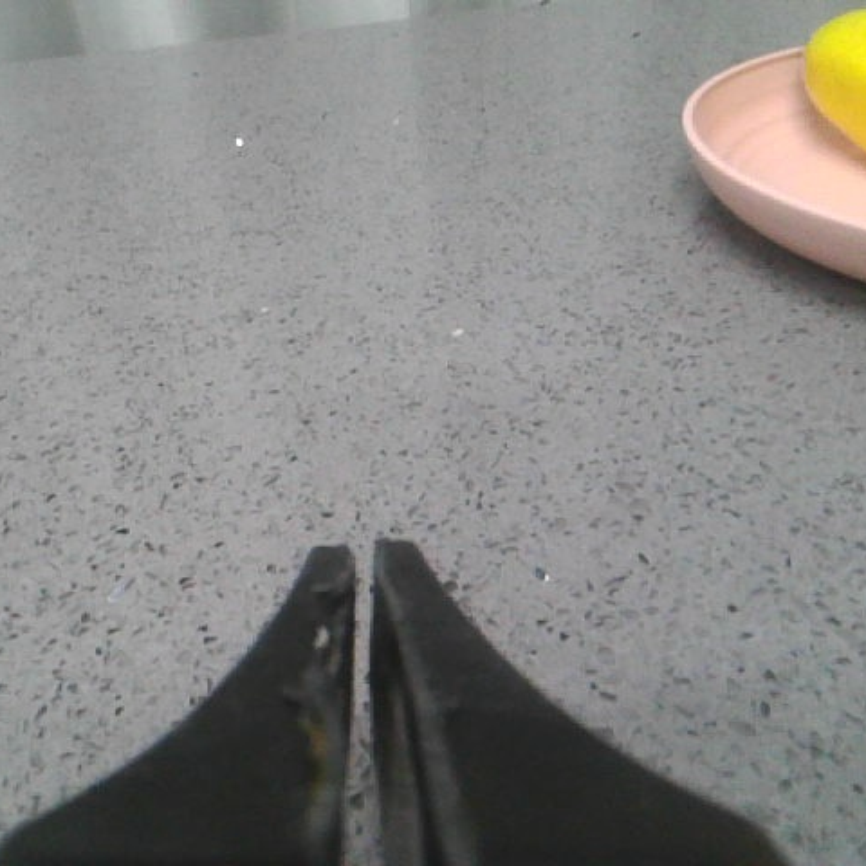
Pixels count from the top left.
Operator: how far to the pink plate at (774, 161) from the fingertips
Robot: 267 millimeters
